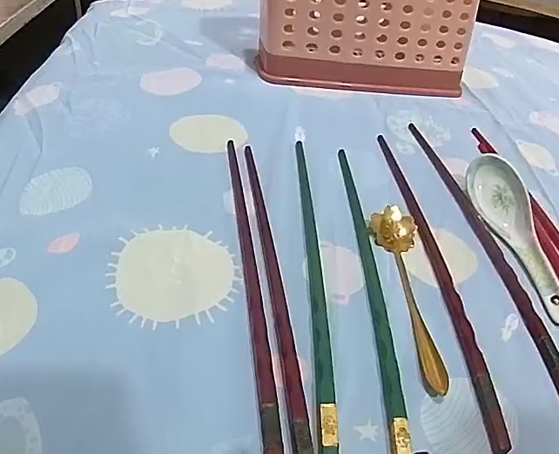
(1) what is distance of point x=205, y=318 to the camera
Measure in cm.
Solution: about 24.8 cm
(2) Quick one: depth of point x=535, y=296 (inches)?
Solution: about 11.1 in
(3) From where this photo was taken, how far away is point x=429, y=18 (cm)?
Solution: about 41.7 cm
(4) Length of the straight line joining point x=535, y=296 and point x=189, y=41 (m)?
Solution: about 0.386 m
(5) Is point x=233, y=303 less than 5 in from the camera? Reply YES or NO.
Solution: NO
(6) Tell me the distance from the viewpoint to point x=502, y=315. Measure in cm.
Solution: about 26.7 cm
